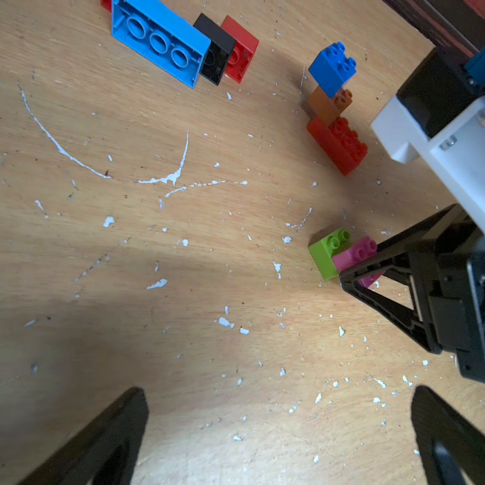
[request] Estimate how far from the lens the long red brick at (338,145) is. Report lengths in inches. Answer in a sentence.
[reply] From the lens, the long red brick at (338,145) is about 10.9 in away.
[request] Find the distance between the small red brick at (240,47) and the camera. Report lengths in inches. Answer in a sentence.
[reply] The range from the camera to the small red brick at (240,47) is 9.1 in.
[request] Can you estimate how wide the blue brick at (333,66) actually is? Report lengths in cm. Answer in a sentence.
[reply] The span of the blue brick at (333,66) from edge to edge is 3.8 cm.
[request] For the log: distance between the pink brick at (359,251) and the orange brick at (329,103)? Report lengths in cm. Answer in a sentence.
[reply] A string stretched from the pink brick at (359,251) to the orange brick at (329,103) would measure 14.1 cm.
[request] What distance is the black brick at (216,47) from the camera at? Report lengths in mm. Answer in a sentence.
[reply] From the viewpoint of this photo, the black brick at (216,47) is 218 mm away.
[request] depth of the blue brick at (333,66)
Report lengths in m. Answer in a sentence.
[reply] The distance between the lens and the blue brick at (333,66) is 0.236 m.
